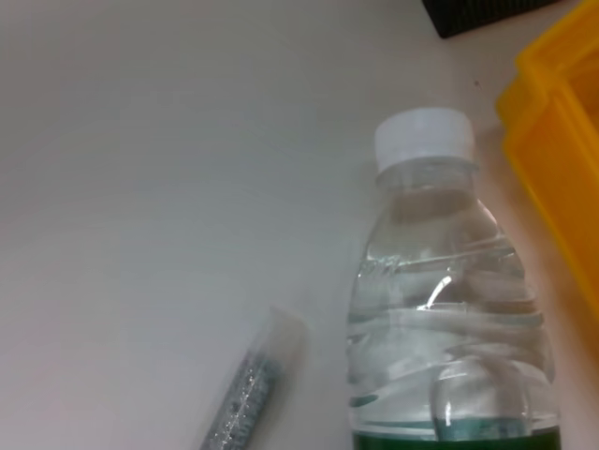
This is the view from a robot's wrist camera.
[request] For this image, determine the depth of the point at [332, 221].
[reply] Roughly 21.1 cm from the viewpoint.
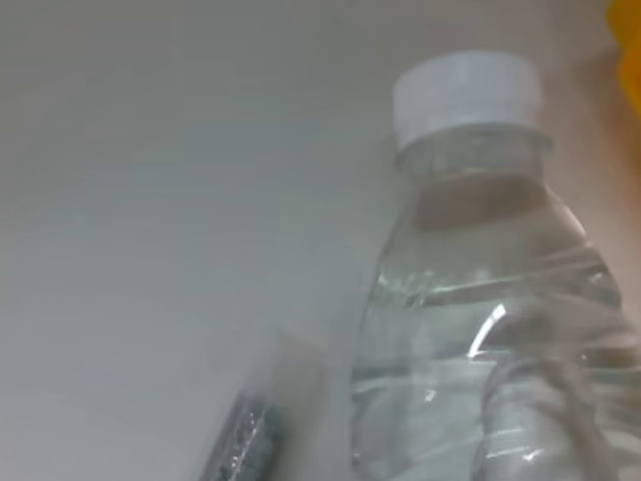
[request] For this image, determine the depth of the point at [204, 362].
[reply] Roughly 21.3 cm from the viewpoint.
